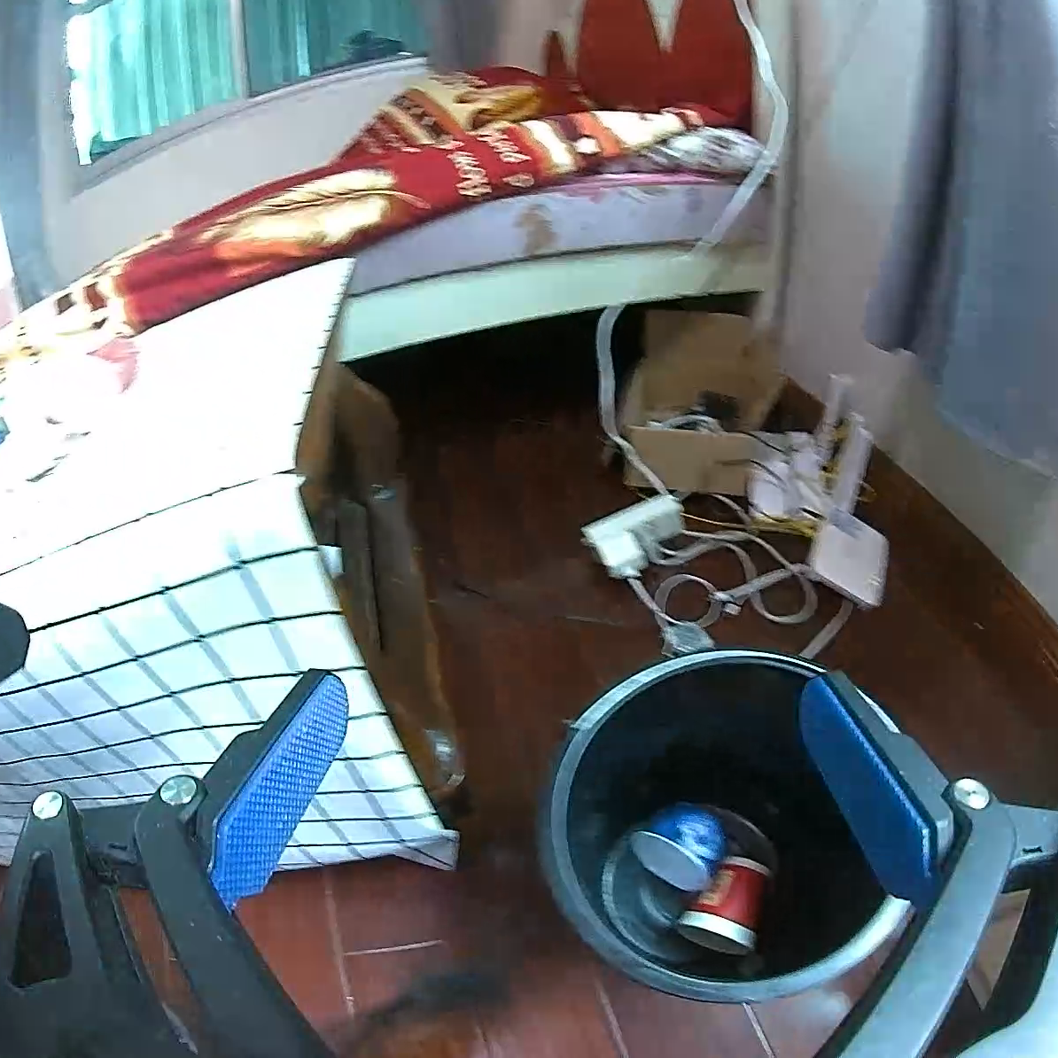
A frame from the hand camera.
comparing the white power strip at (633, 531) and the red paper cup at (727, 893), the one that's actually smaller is the red paper cup.
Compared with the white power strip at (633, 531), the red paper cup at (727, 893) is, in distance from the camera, closer.
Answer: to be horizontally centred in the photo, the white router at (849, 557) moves left.
